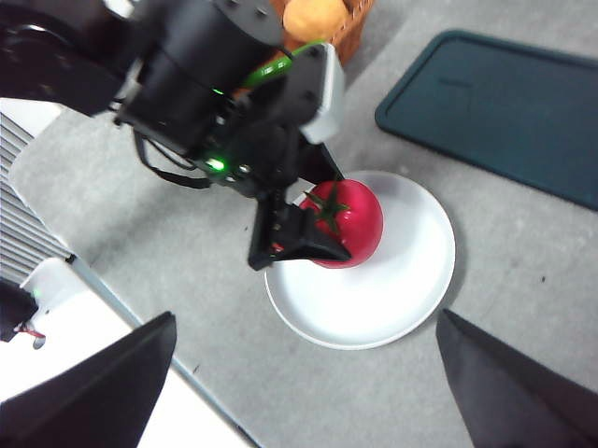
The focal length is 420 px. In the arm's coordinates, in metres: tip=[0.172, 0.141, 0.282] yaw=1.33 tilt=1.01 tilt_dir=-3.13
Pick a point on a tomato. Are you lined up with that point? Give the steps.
Tomato: at (348, 209)
Spot straight below the gripper: (428, 438)
Gap right in the picture ≈ -0.028 m
Gap up in the picture ≈ 0.157 m
Picture right, in the arm's axes = (cos(yaw), sin(yaw)) = (cos(1.33), sin(1.33)) = (0.238, 0.971)
Picture up, in the arm's axes = (-sin(yaw), cos(yaw)) = (-0.971, 0.238)
Move = gap right · picture right + gap up · picture up = -0.028 · (0.238, 0.971) + 0.157 · (-0.971, 0.238) = (-0.159, 0.010) m
New position = tip + move = (0.172, 0.141) + (-0.159, 0.010) = (0.013, 0.151) m
Distance to move = √((-0.159)² + 0.010²) = 0.159 m
Lined up (within 0.02 m)? 0.159 ≥ 0.02, so no
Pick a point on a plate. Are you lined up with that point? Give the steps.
Plate: at (360, 307)
Spot straight below the gripper: (428, 438)
Gap right in the picture ≈ -0.044 m
Gap up in the picture ≈ 0.108 m
Picture right, in the arm's axes = (cos(yaw), sin(yaw)) = (cos(1.33), sin(1.33)) = (0.238, 0.971)
Picture up, in the arm's axes = (-sin(yaw), cos(yaw)) = (-0.971, 0.238)
Move = gap right · picture right + gap up · picture up = -0.044 · (0.238, 0.971) + 0.108 · (-0.971, 0.238) = (-0.115, -0.017) m
New position = tip + move = (0.172, 0.141) + (-0.115, -0.017) = (0.057, 0.124) m
Distance to move = √((-0.115)² + (-0.017)²) = 0.116 m
Lined up (within 0.02 m)? 0.116 ≥ 0.02, so no
